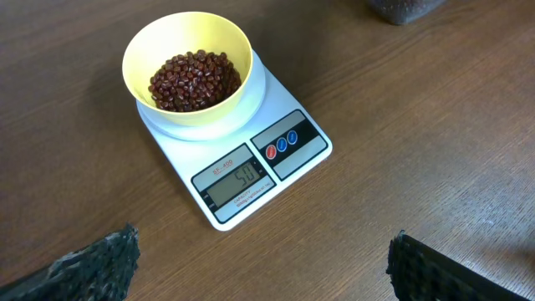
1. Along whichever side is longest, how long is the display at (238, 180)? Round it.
5 centimetres
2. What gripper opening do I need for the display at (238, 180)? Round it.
2 centimetres
